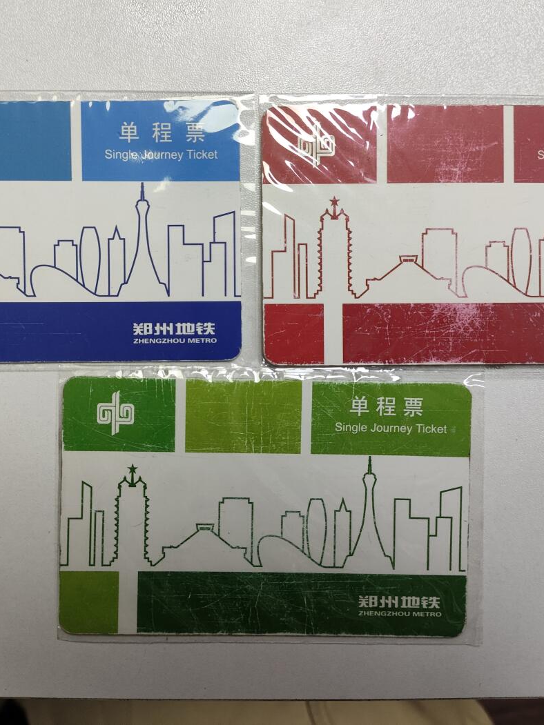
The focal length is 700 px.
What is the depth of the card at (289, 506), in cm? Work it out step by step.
Endpoints: (58, 506), (469, 509)
True size ~ 8.7 cm
Apparent size = sqrt((469 - 58)**2 + (509 - 506)**2) = 411 px
Depth = focal length * true size / apparent size = 700 * 8.7 / 411 = 14.8 cm
